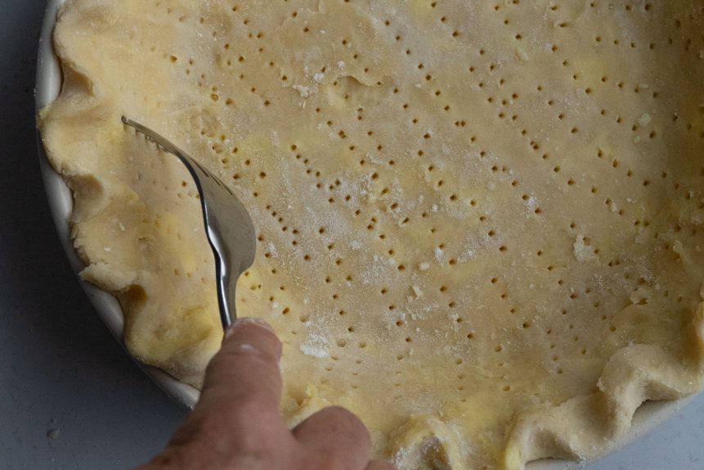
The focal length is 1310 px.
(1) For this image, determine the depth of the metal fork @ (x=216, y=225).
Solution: about 437 millimetres
